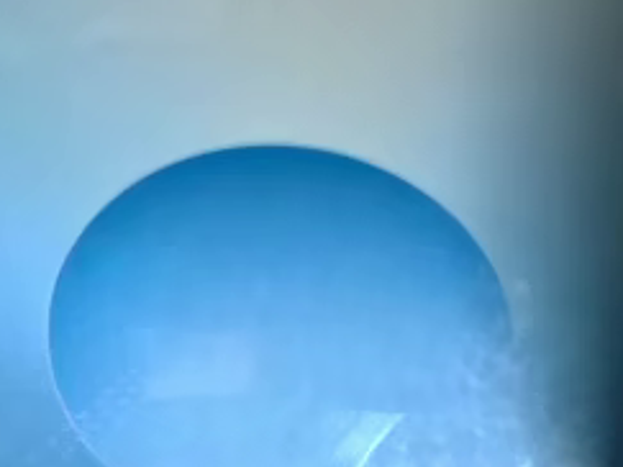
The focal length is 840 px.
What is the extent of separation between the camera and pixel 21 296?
0.077m

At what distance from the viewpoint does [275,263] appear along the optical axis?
0.247ft

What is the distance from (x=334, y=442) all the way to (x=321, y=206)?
25 millimetres

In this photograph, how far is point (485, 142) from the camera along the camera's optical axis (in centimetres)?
7.0

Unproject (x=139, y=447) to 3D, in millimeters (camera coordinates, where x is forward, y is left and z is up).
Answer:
(83, 17, -21)

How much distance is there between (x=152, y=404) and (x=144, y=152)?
0.026 metres

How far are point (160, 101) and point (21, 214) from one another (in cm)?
1.7

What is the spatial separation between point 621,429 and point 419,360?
21 millimetres

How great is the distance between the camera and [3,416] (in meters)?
0.082

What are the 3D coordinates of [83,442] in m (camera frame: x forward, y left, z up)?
(0.083, 0.023, -0.021)

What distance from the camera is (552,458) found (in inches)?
3.29

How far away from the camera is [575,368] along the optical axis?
79 millimetres

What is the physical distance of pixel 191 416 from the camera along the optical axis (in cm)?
8.2

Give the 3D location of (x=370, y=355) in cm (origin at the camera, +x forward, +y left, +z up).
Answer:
(7.9, -0.5, -1.1)

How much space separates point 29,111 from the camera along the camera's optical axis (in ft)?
0.228

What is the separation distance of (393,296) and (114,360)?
0.027m

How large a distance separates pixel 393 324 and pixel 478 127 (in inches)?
0.79

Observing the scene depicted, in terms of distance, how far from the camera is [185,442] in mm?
83
